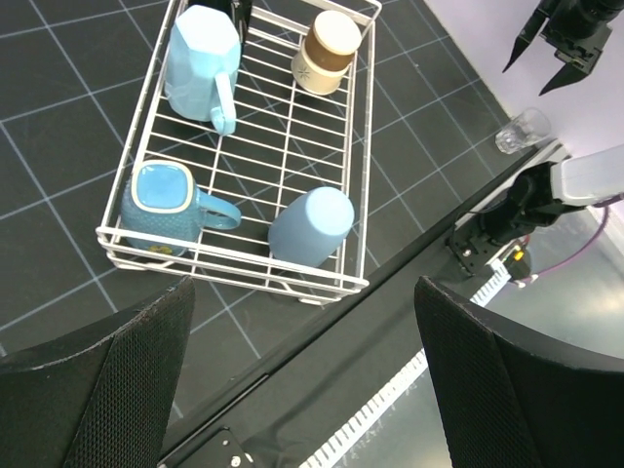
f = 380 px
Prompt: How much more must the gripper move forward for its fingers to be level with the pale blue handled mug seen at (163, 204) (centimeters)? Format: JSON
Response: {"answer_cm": 14.7}

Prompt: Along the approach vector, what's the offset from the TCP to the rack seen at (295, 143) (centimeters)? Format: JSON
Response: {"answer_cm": 38.5}

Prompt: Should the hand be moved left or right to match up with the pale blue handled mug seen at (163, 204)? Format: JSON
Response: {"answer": "left"}

